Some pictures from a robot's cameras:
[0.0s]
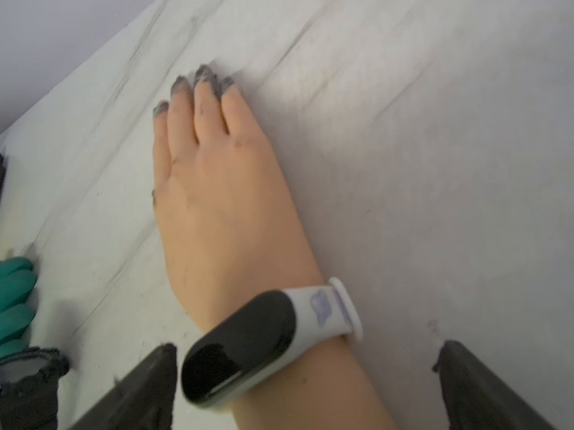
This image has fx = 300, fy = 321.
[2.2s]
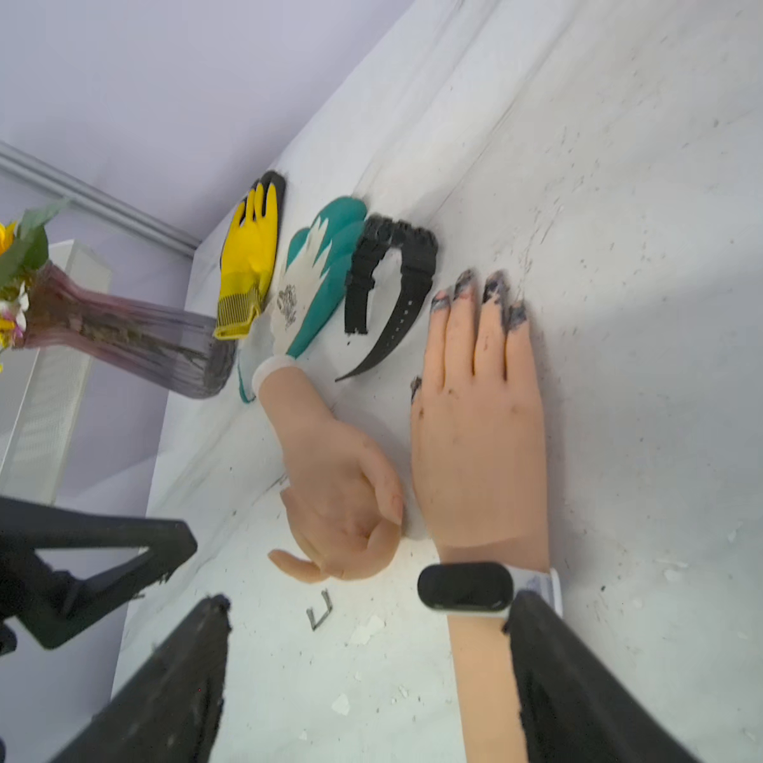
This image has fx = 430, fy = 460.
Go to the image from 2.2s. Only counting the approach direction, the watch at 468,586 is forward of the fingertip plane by 62 millimeters.
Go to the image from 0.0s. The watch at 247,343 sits 19 millimeters from the gripper's fingertips.
